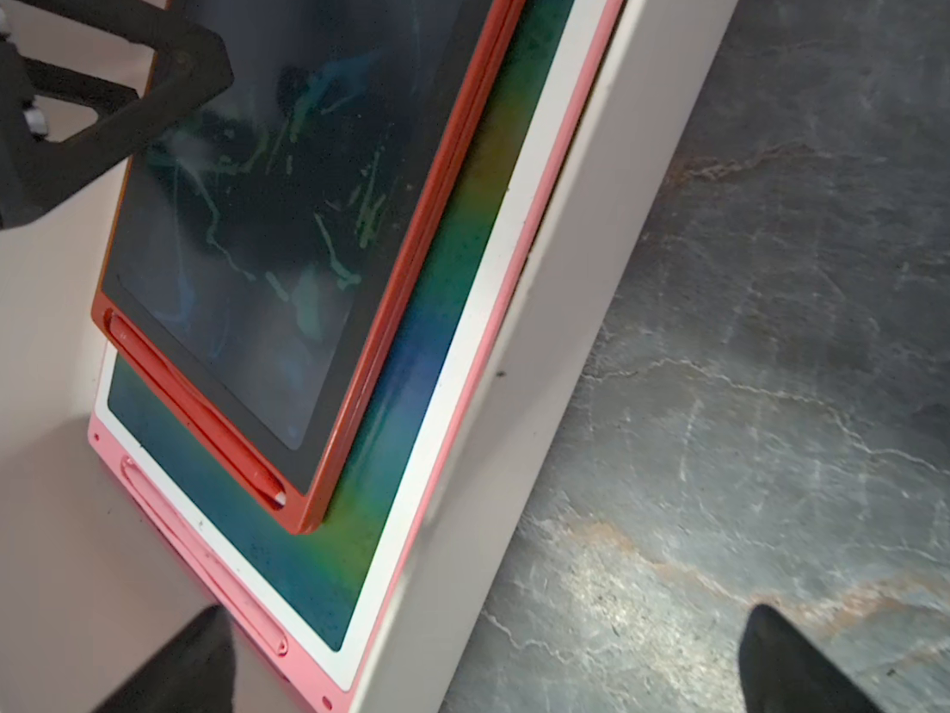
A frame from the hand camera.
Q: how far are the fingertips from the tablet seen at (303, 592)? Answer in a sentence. The gap from the gripper tips to the tablet seen at (303, 592) is around 135 mm.
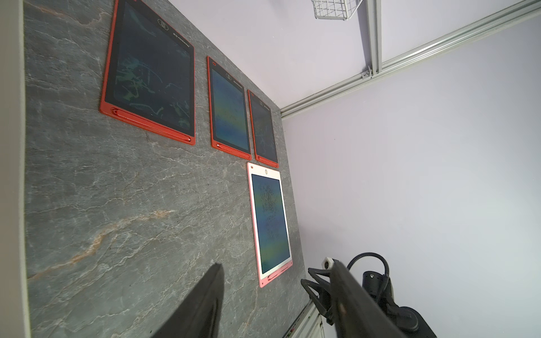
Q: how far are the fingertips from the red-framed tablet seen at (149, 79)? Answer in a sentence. The gap from the gripper tips to the red-framed tablet seen at (149, 79) is around 348 mm.
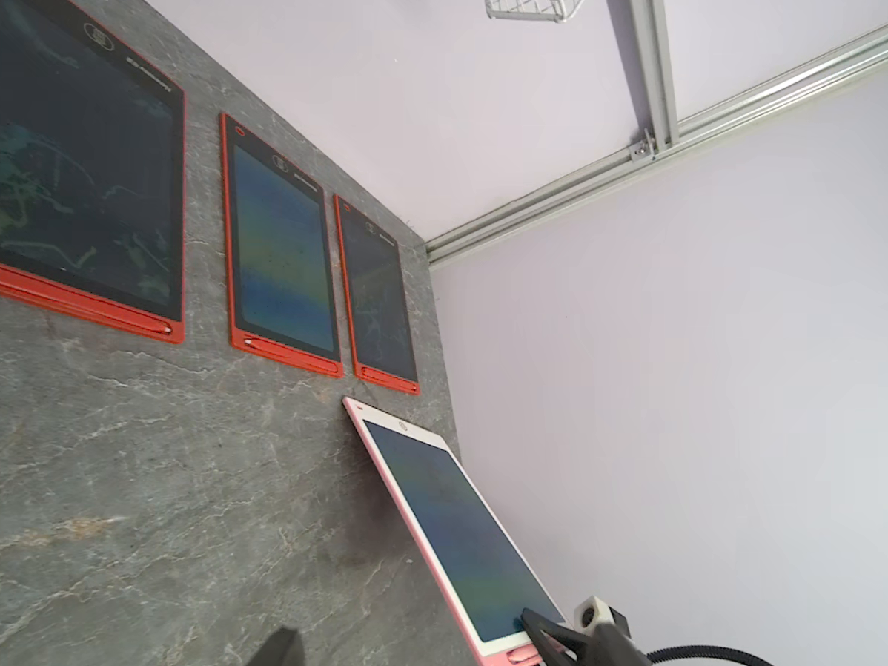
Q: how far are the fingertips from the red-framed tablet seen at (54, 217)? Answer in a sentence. The gap from the gripper tips to the red-framed tablet seen at (54, 217) is around 346 mm.
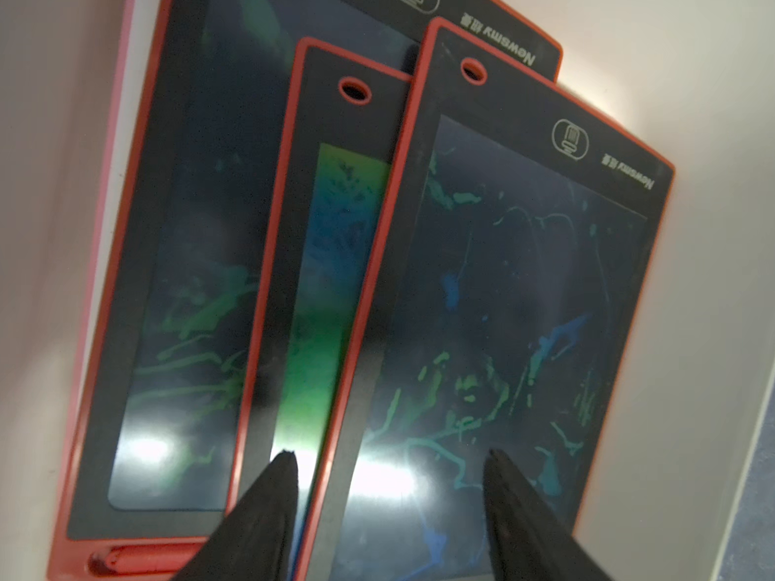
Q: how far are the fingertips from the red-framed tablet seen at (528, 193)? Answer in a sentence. The gap from the gripper tips to the red-framed tablet seen at (528, 193) is around 110 mm.
